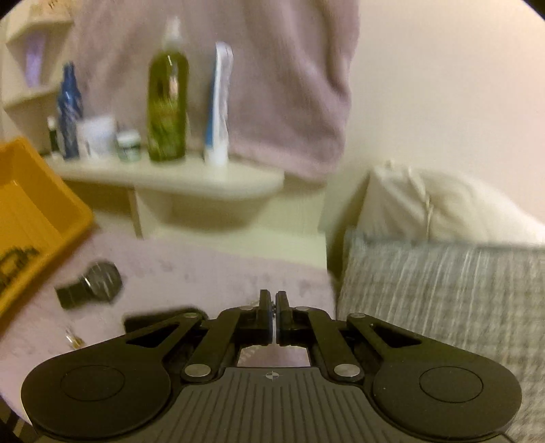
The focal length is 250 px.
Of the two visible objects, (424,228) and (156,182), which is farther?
(156,182)

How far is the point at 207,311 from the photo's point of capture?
0.228 m

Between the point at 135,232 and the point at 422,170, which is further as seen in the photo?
the point at 135,232

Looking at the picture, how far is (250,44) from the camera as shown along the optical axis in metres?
0.227

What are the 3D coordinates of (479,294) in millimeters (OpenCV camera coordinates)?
(147, 42, 128)

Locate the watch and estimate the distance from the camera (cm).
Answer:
[99, 283], 20.8 cm

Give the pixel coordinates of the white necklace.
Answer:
(274, 309)

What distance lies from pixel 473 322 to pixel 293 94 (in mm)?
275

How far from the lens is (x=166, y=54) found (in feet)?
0.704

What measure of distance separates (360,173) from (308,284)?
6.92 inches

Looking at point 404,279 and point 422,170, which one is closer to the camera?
point 404,279

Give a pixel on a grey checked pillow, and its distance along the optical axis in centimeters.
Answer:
[442, 290], 15.2 centimeters

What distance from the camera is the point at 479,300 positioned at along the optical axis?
12.6cm

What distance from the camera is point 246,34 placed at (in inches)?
8.68

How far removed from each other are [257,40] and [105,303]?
1.068 feet

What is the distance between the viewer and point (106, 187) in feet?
1.204

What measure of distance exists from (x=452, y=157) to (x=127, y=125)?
0.479 meters

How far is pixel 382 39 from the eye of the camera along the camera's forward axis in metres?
0.230

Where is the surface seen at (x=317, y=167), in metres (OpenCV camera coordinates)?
(0.057, -0.079, 0.290)

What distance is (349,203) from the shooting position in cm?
36.1
